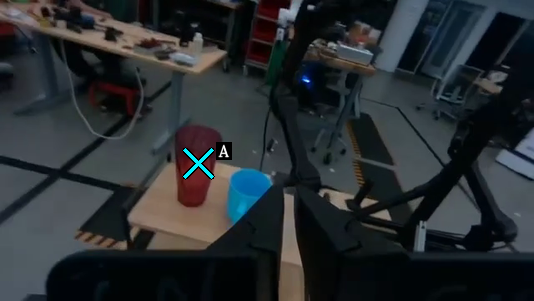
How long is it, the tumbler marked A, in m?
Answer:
0.172 meters
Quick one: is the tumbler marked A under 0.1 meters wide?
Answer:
yes
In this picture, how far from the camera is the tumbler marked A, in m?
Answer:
0.515 meters
